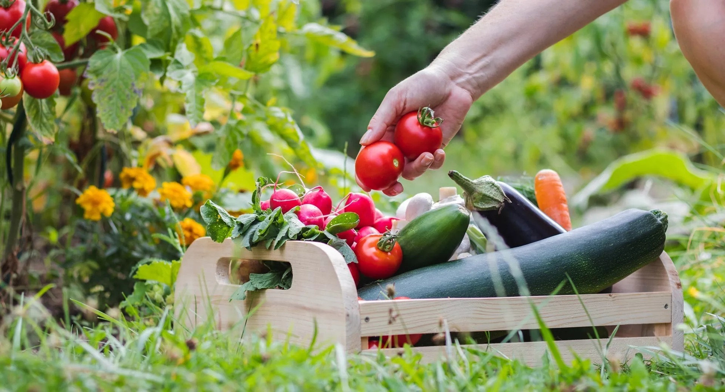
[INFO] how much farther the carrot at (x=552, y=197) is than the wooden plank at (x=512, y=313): 24.4 cm
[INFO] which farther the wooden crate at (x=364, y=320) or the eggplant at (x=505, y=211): the eggplant
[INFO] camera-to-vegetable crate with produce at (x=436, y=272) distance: 107.9 cm
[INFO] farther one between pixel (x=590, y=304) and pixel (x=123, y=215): pixel (x=123, y=215)
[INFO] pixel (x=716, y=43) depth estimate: 110.1 cm
